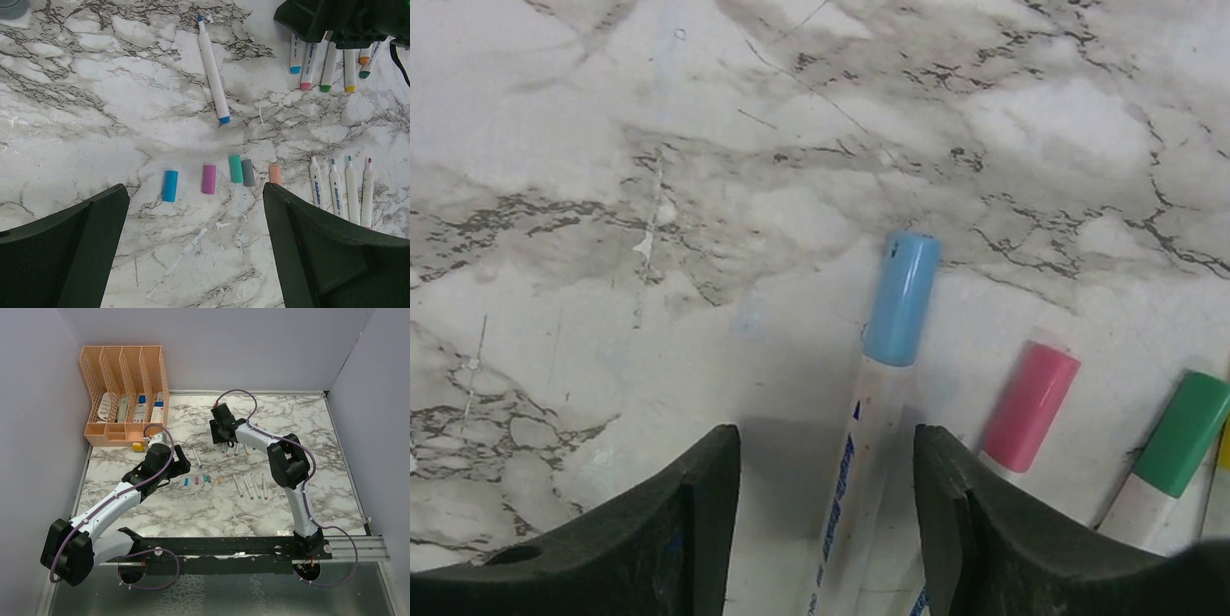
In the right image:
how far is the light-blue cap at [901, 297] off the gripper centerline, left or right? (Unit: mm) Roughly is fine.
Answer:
18 millimetres right
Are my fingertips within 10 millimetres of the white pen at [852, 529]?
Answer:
No
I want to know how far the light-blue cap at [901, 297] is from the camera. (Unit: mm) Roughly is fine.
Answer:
141 millimetres
